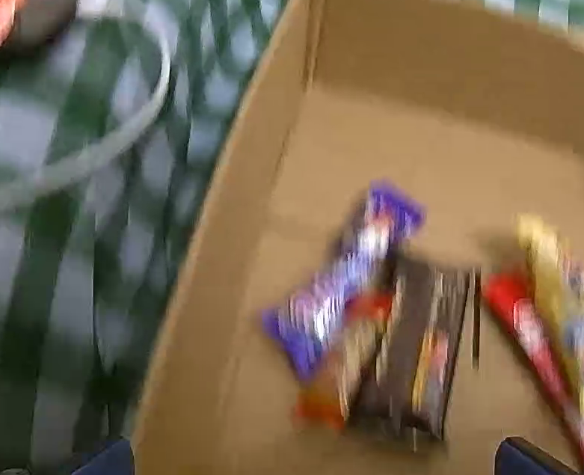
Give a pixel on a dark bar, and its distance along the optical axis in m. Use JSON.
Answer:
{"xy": [420, 353], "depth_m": 0.263}

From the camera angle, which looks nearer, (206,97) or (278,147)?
(278,147)

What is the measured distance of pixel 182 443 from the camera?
0.195 metres

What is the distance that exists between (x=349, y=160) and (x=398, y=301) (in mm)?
111

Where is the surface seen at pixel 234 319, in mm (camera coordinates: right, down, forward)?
(-29, 40, 273)

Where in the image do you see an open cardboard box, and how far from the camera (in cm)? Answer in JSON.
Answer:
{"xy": [484, 54], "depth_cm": 34.0}

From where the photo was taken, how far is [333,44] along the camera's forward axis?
36.1 cm

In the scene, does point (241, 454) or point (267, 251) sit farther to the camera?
point (267, 251)

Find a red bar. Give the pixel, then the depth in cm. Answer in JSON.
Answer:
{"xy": [532, 345], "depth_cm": 27.3}

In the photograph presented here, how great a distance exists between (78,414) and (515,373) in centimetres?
22.4

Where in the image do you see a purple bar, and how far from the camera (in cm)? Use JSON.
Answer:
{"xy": [342, 286], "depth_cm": 27.8}

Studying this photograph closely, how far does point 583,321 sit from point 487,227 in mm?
95

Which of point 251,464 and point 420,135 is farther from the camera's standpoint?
point 420,135

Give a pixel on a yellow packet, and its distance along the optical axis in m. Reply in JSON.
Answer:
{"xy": [573, 331], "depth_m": 0.258}

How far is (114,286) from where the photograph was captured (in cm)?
28.6

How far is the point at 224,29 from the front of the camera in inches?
16.06

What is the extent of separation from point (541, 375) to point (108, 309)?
0.234 meters

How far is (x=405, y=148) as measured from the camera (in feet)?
1.199

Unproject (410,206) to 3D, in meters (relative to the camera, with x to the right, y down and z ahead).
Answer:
(0.066, -0.018, 0.308)

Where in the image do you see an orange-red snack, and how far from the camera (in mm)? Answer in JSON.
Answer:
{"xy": [345, 360], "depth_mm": 259}

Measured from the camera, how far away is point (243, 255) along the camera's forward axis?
27.5 centimetres

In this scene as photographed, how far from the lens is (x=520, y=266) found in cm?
31.7

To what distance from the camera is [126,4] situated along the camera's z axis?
0.282m
